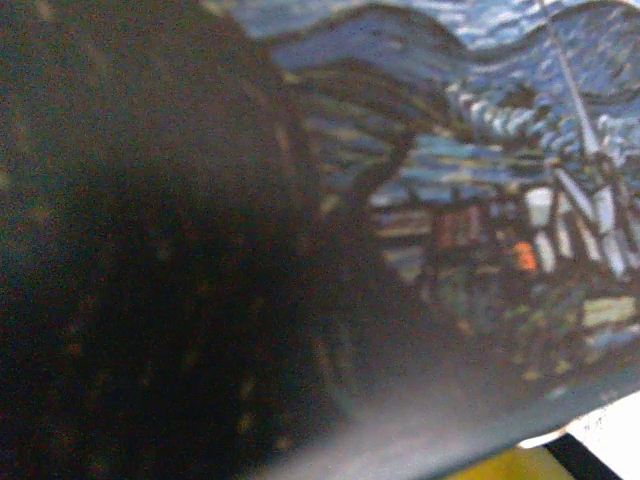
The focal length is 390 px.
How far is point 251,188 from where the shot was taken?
0.11 metres

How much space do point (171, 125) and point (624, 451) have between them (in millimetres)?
183

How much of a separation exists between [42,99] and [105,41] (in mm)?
23

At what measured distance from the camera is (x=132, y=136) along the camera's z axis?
0.10 m

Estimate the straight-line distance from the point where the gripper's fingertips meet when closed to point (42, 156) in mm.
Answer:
86

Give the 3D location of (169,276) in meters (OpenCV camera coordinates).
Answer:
(-0.037, 0.009, 0.093)

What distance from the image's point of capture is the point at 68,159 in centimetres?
9.1

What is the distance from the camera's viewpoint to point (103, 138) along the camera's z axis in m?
0.10

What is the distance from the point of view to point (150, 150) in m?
0.10

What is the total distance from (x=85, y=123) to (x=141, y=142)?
1.3 cm

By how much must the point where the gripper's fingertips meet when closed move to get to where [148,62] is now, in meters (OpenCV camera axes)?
(-0.050, -0.083, 0.012)

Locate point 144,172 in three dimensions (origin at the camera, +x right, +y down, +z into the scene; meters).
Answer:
(-0.045, -0.017, 0.097)

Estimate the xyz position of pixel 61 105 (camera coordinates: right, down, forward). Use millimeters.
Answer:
(-63, -33, 93)

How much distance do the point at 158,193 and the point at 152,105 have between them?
2.5cm

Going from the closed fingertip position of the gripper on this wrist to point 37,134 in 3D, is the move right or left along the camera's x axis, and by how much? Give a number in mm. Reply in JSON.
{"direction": "left", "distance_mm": 68}

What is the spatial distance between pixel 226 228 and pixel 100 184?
0.03m

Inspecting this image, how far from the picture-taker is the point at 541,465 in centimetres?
5.5

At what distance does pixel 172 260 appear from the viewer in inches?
3.72

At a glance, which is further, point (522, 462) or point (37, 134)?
point (37, 134)

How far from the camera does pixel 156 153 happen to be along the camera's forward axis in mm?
100

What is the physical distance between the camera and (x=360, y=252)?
11.7 centimetres

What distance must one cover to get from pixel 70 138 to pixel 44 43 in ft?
0.08
